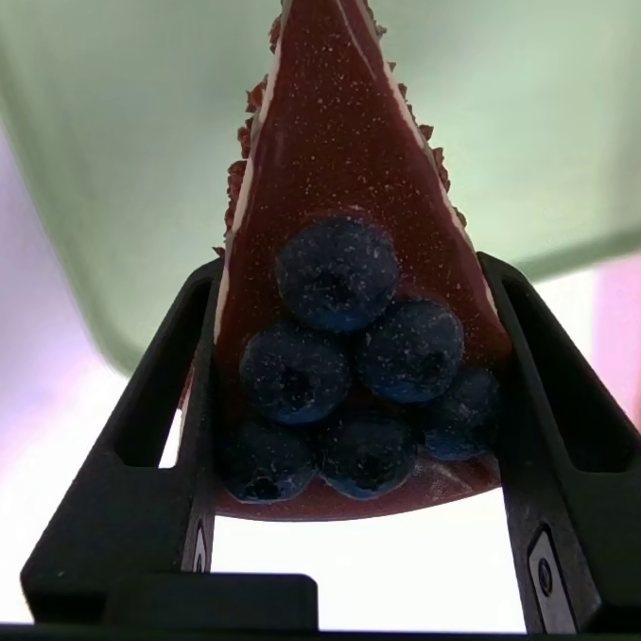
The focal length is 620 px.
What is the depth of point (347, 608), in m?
0.366
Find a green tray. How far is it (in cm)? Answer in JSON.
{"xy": [565, 56], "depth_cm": 24.0}
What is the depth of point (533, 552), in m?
0.088
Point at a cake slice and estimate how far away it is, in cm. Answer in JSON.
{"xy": [363, 346], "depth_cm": 9.7}
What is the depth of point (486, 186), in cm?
25.7
